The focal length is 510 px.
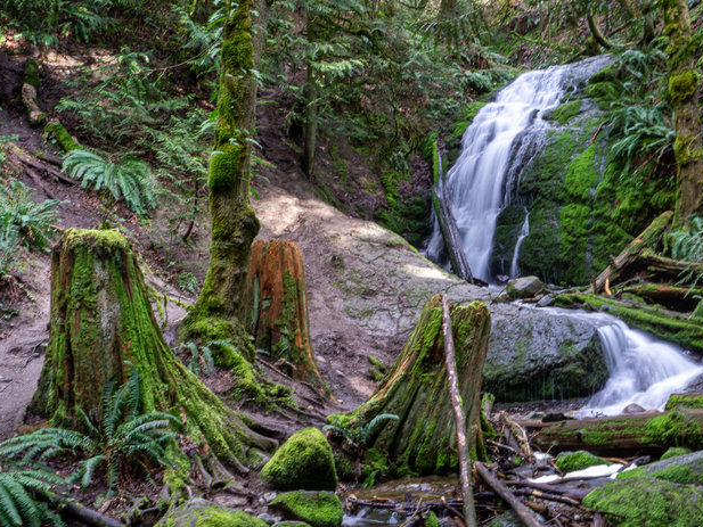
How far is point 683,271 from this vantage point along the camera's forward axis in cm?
833

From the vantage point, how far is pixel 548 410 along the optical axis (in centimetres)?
694

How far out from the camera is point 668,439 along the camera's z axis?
402cm

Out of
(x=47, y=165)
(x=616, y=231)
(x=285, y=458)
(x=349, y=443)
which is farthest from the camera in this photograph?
(x=616, y=231)

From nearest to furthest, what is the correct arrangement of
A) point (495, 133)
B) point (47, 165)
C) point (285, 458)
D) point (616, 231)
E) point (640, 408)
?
point (285, 458) → point (640, 408) → point (47, 165) → point (616, 231) → point (495, 133)

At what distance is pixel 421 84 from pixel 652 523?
1209 cm

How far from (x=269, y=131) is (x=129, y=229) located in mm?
6093

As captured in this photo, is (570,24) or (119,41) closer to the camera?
(570,24)

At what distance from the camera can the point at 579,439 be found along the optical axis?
4.57 metres

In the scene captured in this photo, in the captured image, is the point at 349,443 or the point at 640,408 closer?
the point at 349,443

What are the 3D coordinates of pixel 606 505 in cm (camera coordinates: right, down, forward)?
(143, 136, 288)

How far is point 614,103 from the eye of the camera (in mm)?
13257

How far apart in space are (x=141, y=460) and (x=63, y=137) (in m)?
8.51

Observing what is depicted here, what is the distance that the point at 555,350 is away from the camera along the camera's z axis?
727 centimetres

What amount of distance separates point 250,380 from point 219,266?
1264 millimetres

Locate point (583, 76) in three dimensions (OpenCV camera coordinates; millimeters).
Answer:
(7102, -5711, 15695)

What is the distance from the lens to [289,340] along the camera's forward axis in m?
5.92

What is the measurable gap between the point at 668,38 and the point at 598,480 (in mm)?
9673

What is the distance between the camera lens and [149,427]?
123 inches

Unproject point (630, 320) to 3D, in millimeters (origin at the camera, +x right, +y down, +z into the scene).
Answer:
(4443, 906, 8177)

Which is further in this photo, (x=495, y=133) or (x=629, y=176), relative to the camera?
(x=495, y=133)

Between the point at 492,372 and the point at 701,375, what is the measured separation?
2728 mm

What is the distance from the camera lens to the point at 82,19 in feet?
37.6
